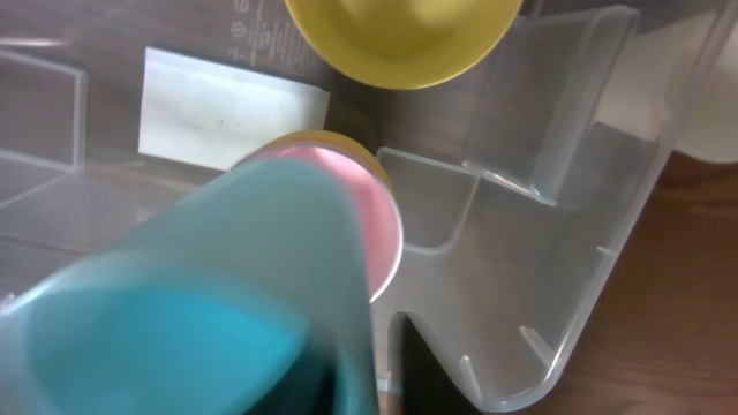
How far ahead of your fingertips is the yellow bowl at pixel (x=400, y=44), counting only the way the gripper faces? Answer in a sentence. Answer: To be level with the yellow bowl at pixel (x=400, y=44), the gripper must still advance 15.8 centimeters.
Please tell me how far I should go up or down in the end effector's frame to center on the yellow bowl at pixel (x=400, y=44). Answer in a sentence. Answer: For the arm to point straight at the yellow bowl at pixel (x=400, y=44), its up/down shift in the gripper's own frame is 6.7 centimeters up.
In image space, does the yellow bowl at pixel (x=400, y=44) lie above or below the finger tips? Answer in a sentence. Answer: The yellow bowl at pixel (x=400, y=44) appears above the finger tips in the photo.
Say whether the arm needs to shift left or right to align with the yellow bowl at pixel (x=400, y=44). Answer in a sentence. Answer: For alignment with the yellow bowl at pixel (x=400, y=44), the direction of travel is right.
